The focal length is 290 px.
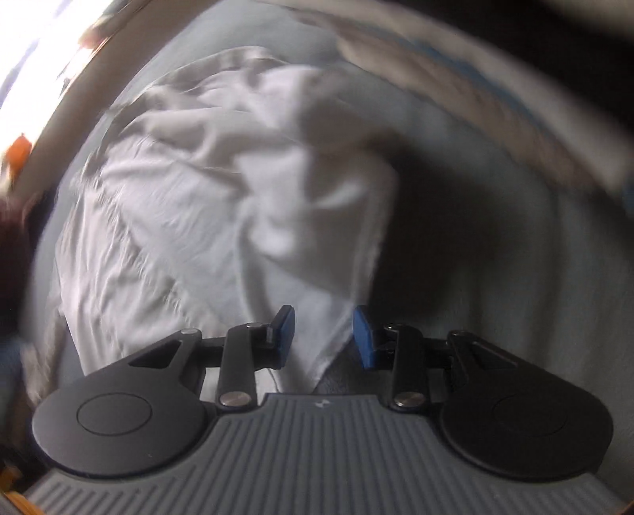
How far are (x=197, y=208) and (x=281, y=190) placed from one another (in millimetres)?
131

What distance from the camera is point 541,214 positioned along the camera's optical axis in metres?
0.157

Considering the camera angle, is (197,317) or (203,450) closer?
(203,450)

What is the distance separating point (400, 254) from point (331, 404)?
14.2 centimetres

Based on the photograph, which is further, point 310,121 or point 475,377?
point 310,121

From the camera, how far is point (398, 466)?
4.3cm

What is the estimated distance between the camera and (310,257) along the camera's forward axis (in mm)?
173

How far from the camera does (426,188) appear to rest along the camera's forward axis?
197 millimetres

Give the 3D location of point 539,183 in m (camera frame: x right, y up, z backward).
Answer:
(0.151, 0.052, -0.162)

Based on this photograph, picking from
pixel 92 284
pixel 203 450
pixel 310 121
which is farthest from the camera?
pixel 92 284

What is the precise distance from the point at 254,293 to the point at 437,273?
127mm

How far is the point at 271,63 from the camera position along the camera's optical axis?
1.031 feet

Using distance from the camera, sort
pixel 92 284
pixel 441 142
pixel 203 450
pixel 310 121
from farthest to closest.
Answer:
1. pixel 92 284
2. pixel 441 142
3. pixel 310 121
4. pixel 203 450

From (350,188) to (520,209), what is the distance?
0.117 meters

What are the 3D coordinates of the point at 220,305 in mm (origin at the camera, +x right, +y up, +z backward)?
(-83, -39, -222)

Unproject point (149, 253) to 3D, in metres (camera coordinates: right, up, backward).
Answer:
(-0.199, 0.003, -0.293)

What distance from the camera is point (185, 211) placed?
0.898 feet

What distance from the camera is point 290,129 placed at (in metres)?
0.162

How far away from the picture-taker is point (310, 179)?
0.544 ft

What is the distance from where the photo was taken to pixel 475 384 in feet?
0.202

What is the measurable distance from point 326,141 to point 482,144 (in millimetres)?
122

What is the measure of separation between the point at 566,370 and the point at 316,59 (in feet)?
1.271

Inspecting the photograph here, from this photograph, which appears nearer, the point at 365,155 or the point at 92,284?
the point at 365,155
